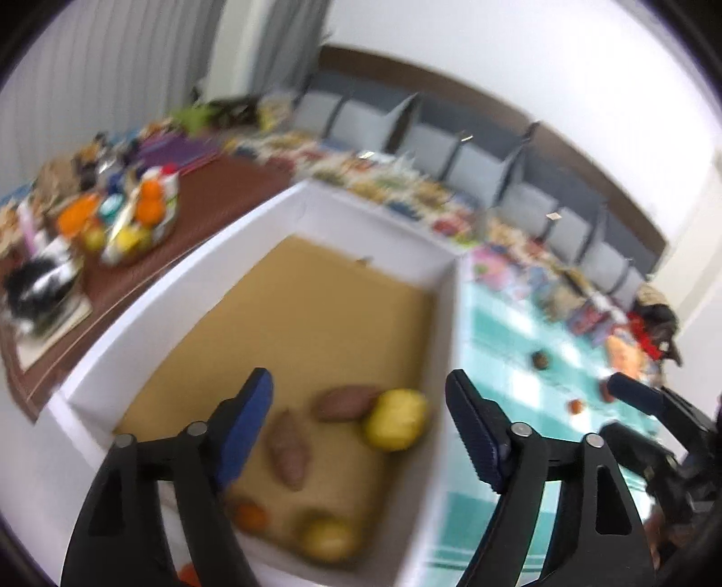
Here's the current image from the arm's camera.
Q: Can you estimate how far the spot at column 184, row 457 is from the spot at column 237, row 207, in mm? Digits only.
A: 712
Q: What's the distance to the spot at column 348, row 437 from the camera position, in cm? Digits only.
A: 28
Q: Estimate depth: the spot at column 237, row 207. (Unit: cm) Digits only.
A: 66
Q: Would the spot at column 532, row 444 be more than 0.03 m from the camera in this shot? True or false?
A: True
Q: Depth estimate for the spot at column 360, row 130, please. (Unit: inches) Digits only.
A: 47
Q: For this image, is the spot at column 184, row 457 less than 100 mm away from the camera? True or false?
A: True
